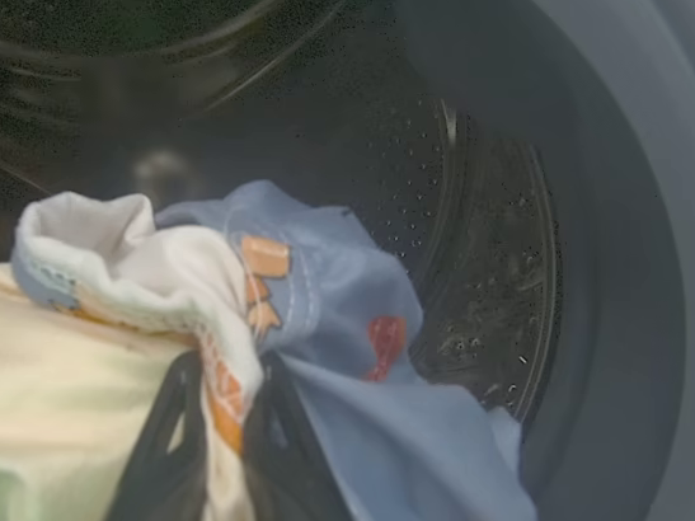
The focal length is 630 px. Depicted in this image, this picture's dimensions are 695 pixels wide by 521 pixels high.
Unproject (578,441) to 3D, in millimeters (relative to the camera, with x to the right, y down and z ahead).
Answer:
(70, 56, 206)

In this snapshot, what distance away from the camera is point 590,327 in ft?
0.643

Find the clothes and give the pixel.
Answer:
[371,374]

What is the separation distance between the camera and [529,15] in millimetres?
123

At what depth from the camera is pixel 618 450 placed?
192 millimetres

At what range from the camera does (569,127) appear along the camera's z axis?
0.492 feet

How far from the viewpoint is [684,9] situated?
0.125 metres

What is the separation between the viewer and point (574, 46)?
12.4 cm

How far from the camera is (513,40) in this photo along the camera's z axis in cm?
13.4

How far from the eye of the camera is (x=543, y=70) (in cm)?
13.8
